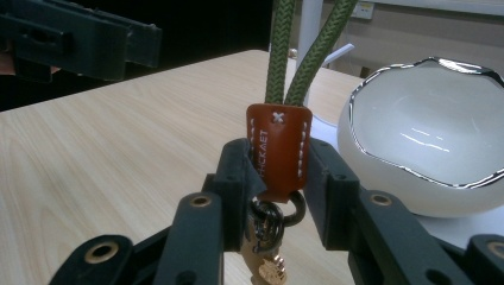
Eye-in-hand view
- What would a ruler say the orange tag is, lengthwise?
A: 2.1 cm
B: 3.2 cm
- B: 3.2 cm
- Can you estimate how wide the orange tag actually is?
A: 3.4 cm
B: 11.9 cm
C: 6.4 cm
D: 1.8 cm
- D: 1.8 cm
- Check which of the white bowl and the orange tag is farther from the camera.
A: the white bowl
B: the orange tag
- A: the white bowl
